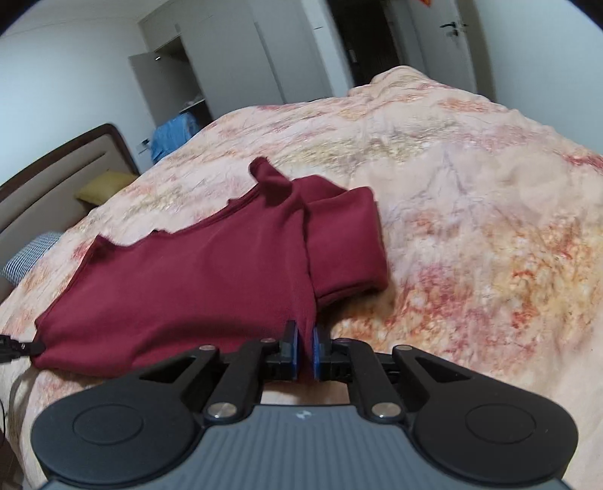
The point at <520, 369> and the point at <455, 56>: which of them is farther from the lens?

The point at <455, 56>.

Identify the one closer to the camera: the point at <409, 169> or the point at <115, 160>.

The point at <409, 169>.

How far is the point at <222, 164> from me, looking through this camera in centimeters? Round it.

Approx. 70 cm.

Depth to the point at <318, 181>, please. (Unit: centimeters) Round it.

Approx. 27 cm.

